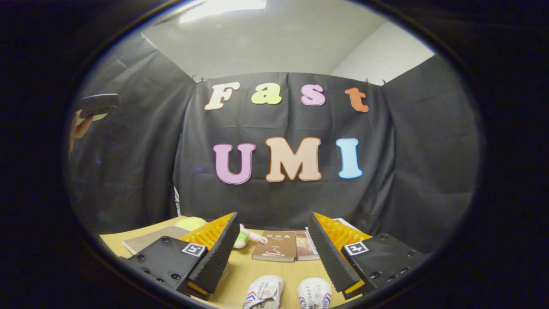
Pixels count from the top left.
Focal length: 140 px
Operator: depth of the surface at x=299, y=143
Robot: 95.8 cm
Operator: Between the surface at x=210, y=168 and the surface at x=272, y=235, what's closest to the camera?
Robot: The surface at x=272, y=235
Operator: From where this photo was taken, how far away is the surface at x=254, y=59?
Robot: 219.4 cm
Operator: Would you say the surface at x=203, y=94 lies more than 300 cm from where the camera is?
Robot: No
